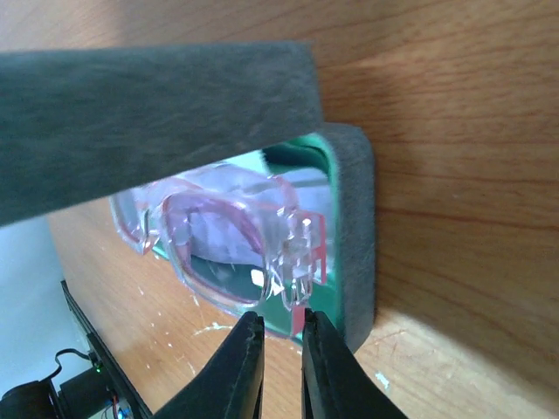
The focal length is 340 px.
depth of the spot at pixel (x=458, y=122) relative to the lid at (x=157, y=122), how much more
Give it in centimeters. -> 2.5 cm
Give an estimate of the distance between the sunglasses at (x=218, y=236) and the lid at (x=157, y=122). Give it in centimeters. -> 7.0 cm
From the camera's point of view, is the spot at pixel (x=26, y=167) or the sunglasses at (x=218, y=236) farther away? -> the sunglasses at (x=218, y=236)
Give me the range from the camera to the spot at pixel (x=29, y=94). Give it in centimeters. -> 3.5 cm
